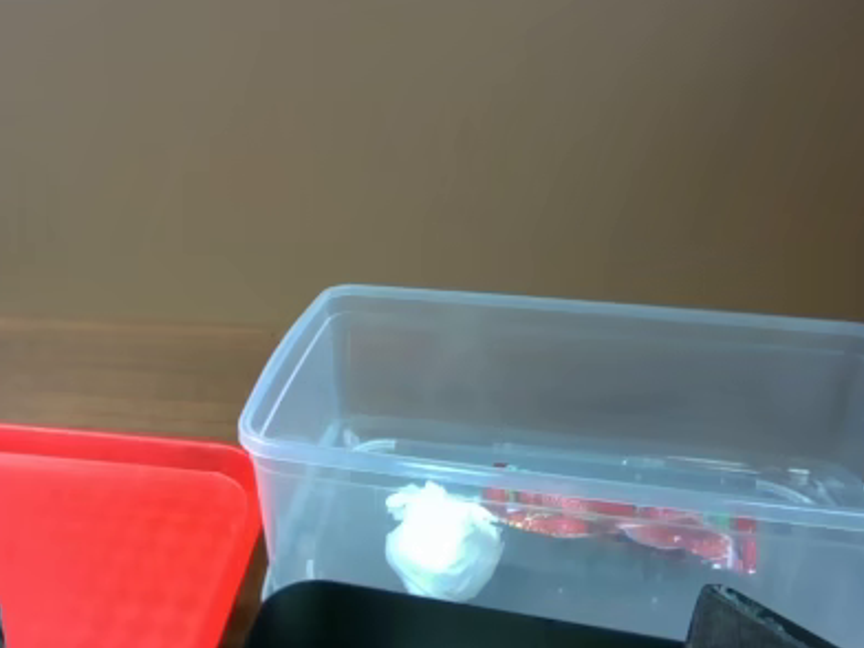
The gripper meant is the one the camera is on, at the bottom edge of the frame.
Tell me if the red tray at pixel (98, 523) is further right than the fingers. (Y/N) N
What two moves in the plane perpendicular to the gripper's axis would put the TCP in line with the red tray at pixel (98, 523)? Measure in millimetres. left 136 millimetres, down 175 millimetres
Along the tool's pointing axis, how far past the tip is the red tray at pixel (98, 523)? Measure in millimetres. about 245 millimetres
